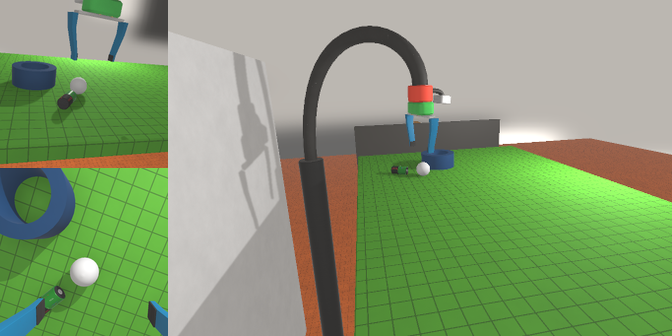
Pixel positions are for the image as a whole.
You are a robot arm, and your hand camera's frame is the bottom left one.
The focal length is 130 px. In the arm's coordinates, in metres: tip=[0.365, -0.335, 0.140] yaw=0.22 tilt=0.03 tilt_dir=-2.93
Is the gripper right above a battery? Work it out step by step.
Battery: at (53, 297)
Spot straight below the gripper: (99, 279)
Gap right in the picture ≈ -0.067 m
Gap up in the picture ≈ -0.022 m
Picture right, in the arm's axes = (cos(yaw), sin(yaw)) = (cos(0.22), sin(0.22)) = (0.976, 0.218)
Picture up, in the arm's axes = (-sin(yaw), cos(yaw)) = (-0.218, 0.976)
Move = gap right · picture right + gap up · picture up = -0.067 · (0.976, 0.218) + (-0.022) · (-0.218, 0.976) = (-0.061, -0.036) m
Goal = tip + move = (0.365, -0.335) + (-0.061, -0.036) = (0.304, -0.371) m
Length of the move = √((-0.061)² + (-0.036)²) = 0.071 m
Lined up (within 0.02 m)? 0.071 ≥ 0.02, so no
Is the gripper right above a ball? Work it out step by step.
Ball: at (84, 272)
Spot straight below the gripper: (99, 279)
Gap right in the picture ≈ -0.019 m
Gap up in the picture ≈ 0.024 m
Picture right, in the arm's axes = (cos(yaw), sin(yaw)) = (cos(0.22), sin(0.22)) = (0.976, 0.218)
Picture up, in the arm's axes = (-sin(yaw), cos(yaw)) = (-0.218, 0.976)
Move = gap right · picture right + gap up · picture up = -0.019 · (0.976, 0.218) + 0.024 · (-0.218, 0.976) = (-0.024, 0.019) m
Goal = tip + move = (0.365, -0.335) + (-0.024, 0.019) = (0.341, -0.316) m
Length of the move = √((-0.024)² + 0.019²) = 0.031 m
Lined up (within 0.02 m)? 0.031 ≥ 0.02, so no
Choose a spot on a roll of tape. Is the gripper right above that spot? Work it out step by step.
Roll of tape: at (9, 213)
Spot straight below the gripper: (99, 279)
Gap right in the picture ≈ -0.130 m
Gap up in the picture ≈ 0.099 m
Picture right, in the arm's axes = (cos(yaw), sin(yaw)) = (cos(0.22), sin(0.22)) = (0.976, 0.218)
Picture up, in the arm's axes = (-sin(yaw), cos(yaw)) = (-0.218, 0.976)
Move = gap right · picture right + gap up · picture up = -0.130 · (0.976, 0.218) + 0.099 · (-0.218, 0.976) = (-0.148, 0.068) m
Goal = tip + move = (0.365, -0.335) + (-0.148, 0.068) = (0.217, -0.267) m
Length of the move = √((-0.148)² + 0.068²) = 0.163 m
Lined up (within 0.02 m)? 0.163 ≥ 0.02, so no
